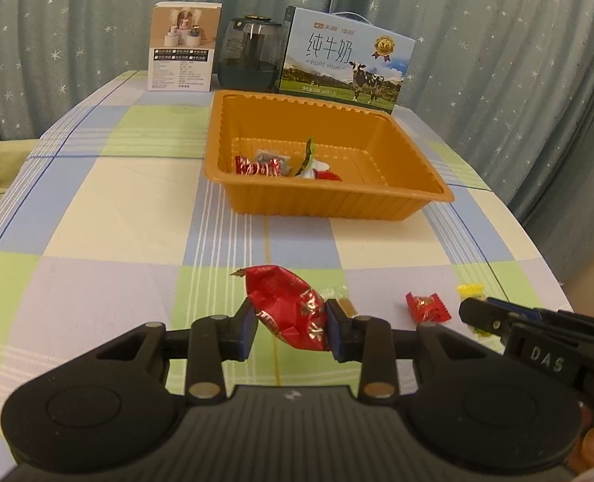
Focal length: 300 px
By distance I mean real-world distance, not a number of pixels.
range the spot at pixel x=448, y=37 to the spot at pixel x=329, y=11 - 0.403 m.
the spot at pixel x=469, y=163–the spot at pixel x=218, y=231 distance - 1.212 m.
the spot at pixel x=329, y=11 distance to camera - 0.573 m.
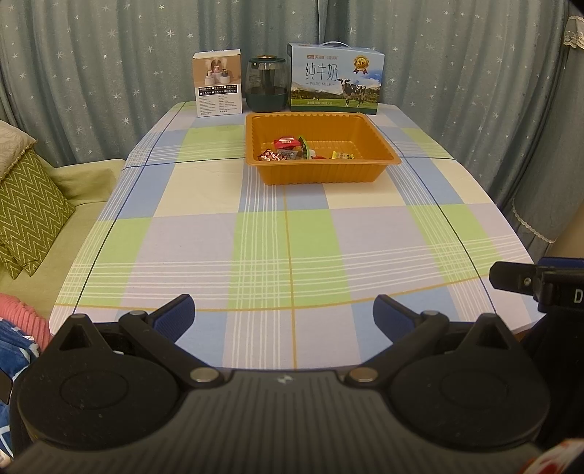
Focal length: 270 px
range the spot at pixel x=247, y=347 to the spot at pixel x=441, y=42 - 1.170 m.
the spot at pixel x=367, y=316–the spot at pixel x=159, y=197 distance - 0.402 m.
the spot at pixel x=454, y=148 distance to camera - 1.162 m.
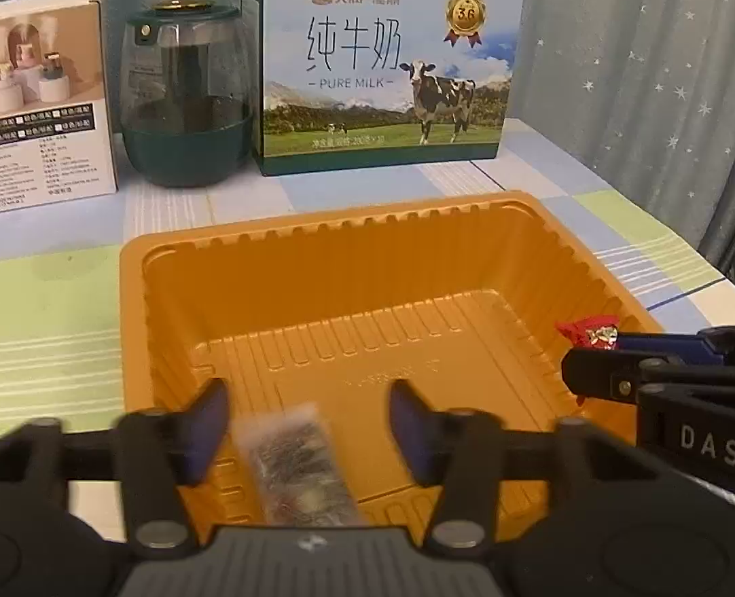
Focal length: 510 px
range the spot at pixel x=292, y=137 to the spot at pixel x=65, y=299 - 0.258 m.
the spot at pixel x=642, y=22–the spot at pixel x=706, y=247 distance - 0.722 m.
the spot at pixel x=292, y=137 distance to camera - 0.460 m.
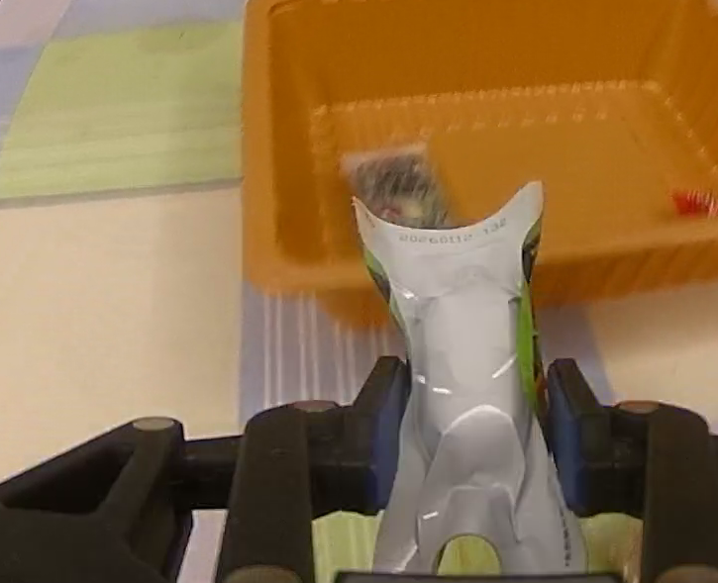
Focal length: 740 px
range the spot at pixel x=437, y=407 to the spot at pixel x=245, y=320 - 0.185 m.
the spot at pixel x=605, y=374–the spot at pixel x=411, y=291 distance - 0.158 m.
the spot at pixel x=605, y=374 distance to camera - 0.292 m.
